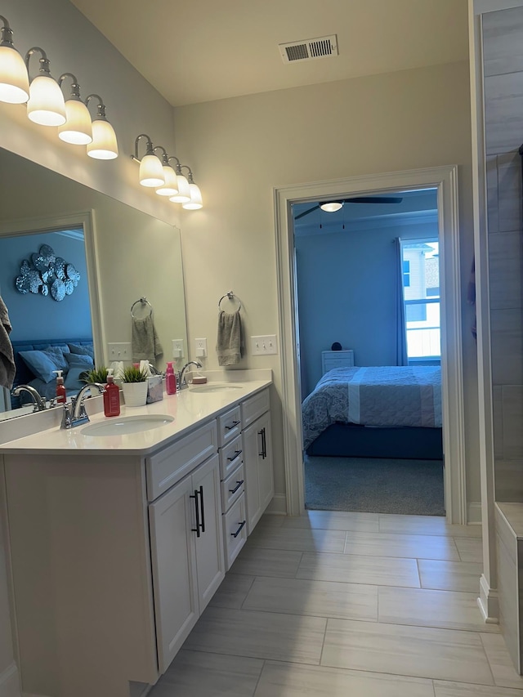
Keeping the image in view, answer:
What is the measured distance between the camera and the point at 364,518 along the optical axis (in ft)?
9.46

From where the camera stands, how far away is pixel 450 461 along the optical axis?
9.08 ft

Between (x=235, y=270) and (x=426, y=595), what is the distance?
207 cm

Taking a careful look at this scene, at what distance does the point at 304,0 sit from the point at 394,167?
1012 millimetres

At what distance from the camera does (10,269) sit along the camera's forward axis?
1659 mm

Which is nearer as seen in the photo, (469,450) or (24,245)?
(24,245)

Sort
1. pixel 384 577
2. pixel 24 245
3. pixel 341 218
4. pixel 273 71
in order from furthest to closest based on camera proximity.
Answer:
pixel 341 218, pixel 273 71, pixel 384 577, pixel 24 245

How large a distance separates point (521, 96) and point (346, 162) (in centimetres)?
115

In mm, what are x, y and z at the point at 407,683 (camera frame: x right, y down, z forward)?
(488, 1122, 1563)

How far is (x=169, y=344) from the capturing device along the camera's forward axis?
286 centimetres

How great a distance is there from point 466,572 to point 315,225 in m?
4.92

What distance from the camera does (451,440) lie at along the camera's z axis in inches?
108

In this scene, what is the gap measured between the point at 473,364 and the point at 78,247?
220cm

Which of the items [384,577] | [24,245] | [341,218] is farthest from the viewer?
[341,218]

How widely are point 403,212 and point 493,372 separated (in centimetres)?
446

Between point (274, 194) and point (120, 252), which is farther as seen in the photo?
point (274, 194)

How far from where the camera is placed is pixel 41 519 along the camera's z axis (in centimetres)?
151

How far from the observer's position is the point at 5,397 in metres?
1.63

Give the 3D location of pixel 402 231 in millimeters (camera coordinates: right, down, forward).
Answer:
(1900, -1575, 6293)

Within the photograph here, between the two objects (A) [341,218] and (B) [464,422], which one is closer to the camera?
(B) [464,422]

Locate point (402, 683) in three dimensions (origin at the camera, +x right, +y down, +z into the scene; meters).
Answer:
(0.47, 1.12, 1.56)

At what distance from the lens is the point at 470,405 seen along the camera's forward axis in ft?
8.95

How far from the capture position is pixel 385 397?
407cm
